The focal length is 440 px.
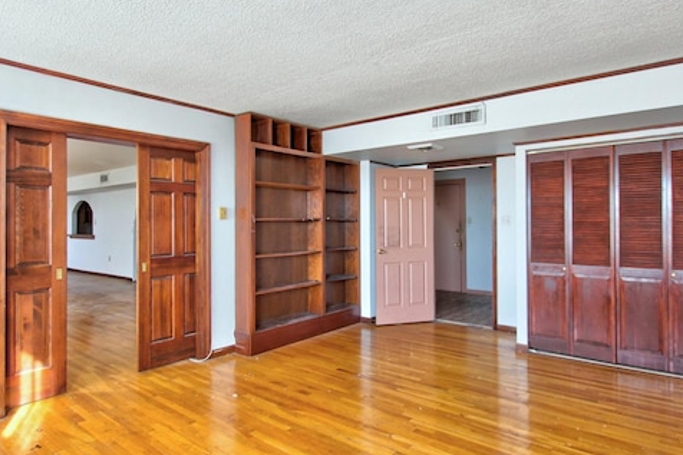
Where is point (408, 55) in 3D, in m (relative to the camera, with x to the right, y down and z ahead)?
(0.46, -1.18, 3.06)

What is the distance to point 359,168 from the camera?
238 inches

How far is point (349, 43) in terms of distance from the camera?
287 centimetres

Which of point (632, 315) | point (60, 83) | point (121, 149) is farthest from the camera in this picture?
point (121, 149)

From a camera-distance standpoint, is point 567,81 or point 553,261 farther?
point 553,261

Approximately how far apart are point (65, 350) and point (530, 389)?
3.69m

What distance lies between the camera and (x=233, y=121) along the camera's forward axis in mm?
4624

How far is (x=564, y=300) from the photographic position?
4.42m

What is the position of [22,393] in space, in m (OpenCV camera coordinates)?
(-2.34, 1.22, 3.21)

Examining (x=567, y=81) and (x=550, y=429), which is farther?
(x=567, y=81)

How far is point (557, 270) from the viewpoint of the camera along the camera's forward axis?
446cm

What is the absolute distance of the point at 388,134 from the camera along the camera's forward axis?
188 inches

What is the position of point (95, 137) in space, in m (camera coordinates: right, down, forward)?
(-2.01, -0.74, 3.60)

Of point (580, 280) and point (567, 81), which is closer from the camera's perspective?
point (567, 81)

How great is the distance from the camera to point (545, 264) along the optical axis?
14.8 ft

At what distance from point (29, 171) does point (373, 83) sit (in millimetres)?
2712

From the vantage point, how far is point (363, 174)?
19.7 ft

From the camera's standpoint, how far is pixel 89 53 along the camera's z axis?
298 cm

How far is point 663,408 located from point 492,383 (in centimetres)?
115

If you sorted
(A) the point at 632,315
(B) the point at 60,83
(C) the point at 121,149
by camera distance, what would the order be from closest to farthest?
1. (B) the point at 60,83
2. (A) the point at 632,315
3. (C) the point at 121,149

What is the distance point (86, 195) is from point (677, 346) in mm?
12488

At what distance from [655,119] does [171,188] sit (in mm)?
4168

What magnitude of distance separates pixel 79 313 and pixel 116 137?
4.02m
